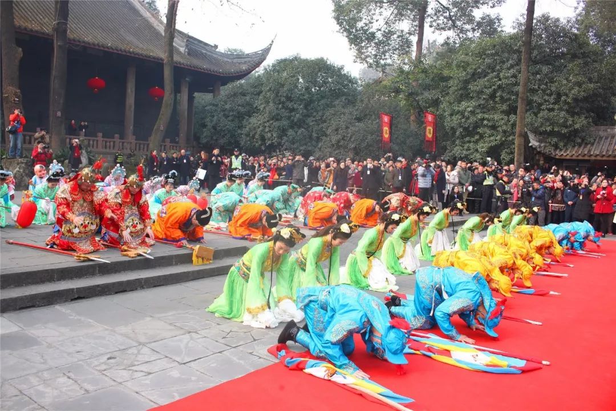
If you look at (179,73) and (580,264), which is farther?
(179,73)

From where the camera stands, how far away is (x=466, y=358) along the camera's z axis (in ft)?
12.8

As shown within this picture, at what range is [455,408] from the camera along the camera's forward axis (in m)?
3.13

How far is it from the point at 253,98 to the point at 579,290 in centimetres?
1526

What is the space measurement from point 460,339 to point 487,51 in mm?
14213

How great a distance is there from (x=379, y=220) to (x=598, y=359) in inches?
112

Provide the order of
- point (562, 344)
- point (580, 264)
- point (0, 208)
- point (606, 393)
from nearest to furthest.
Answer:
point (606, 393) < point (562, 344) < point (0, 208) < point (580, 264)

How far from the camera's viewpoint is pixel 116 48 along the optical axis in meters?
16.0

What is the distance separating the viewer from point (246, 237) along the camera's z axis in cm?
825

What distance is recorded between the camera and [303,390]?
3.25 m

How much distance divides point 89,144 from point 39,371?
14090 mm

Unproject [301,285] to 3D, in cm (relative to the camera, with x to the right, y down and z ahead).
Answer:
(-6, 78, 505)

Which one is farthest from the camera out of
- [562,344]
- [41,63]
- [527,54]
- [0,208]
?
[41,63]

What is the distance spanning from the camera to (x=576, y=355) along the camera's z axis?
418 cm

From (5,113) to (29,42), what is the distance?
130 inches

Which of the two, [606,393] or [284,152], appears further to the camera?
[284,152]

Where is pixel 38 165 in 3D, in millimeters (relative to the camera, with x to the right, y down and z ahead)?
(-4318, -644, 8344)

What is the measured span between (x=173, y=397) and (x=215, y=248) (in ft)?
13.3

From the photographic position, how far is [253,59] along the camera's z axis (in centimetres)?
1966

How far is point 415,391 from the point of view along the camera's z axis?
11.0 ft

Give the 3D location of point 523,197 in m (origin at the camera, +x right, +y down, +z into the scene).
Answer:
(5.19, -0.19, 12.53)

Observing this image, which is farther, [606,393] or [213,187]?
[213,187]

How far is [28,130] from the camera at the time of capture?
54.7 ft
